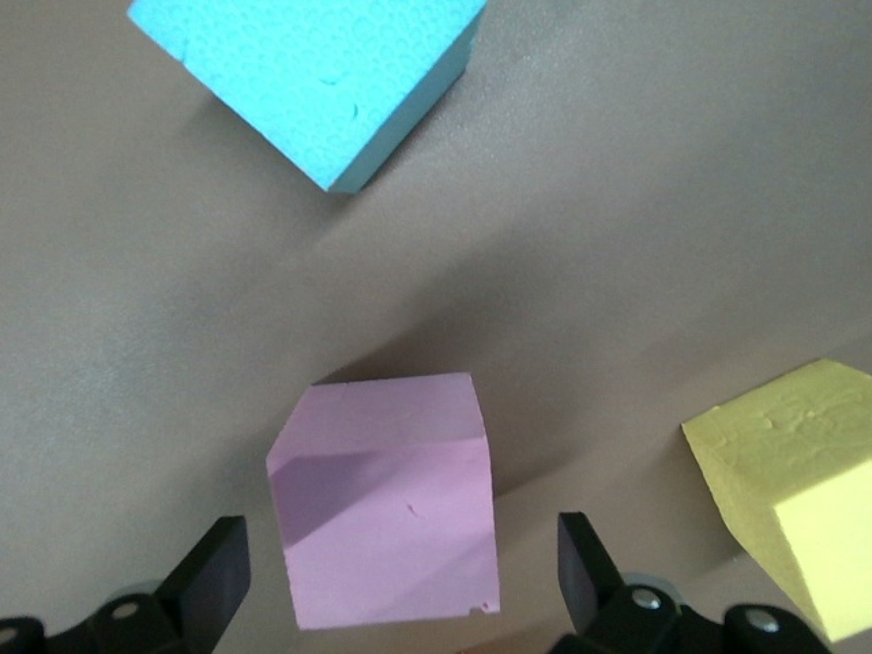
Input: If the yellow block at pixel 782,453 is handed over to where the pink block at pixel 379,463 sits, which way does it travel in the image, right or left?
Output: left
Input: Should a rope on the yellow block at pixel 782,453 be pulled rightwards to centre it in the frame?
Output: no
